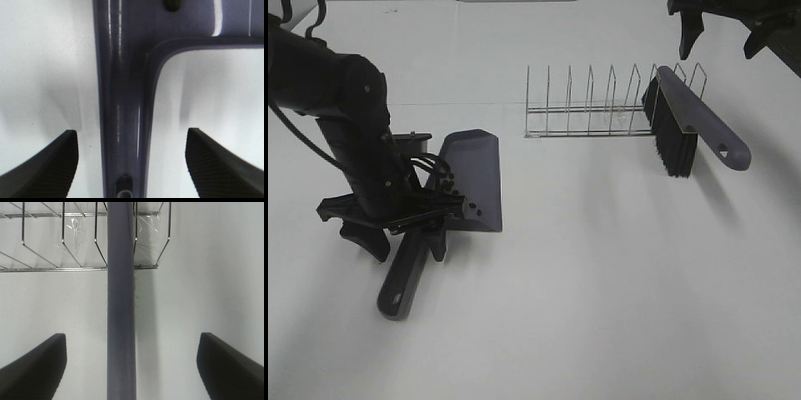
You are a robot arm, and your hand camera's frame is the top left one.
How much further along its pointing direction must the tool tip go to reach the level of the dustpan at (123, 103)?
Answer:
Around 1.9cm forward.
